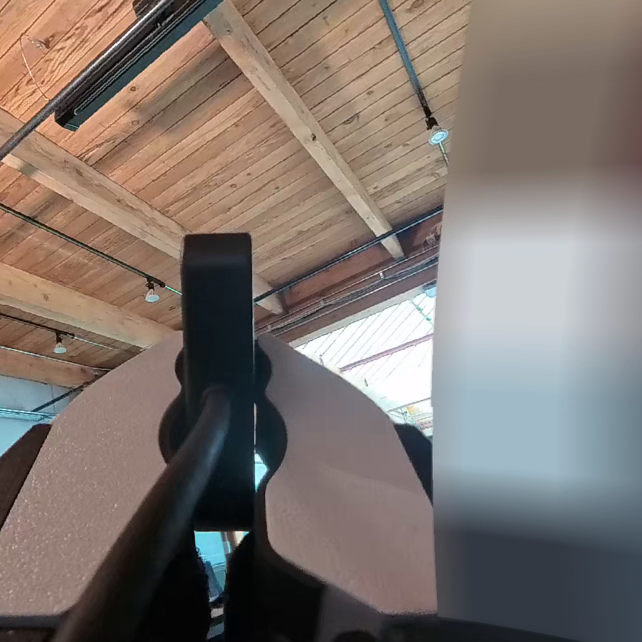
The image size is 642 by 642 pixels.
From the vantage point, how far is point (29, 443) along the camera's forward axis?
7.9 cm

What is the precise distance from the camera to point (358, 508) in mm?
77

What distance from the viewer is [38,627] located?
0.052 m

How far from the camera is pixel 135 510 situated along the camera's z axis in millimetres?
70

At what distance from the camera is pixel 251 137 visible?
336.0 cm

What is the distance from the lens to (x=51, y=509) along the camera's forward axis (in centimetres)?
6.8

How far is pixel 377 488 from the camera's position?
8.1 cm

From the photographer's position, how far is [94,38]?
2454 mm
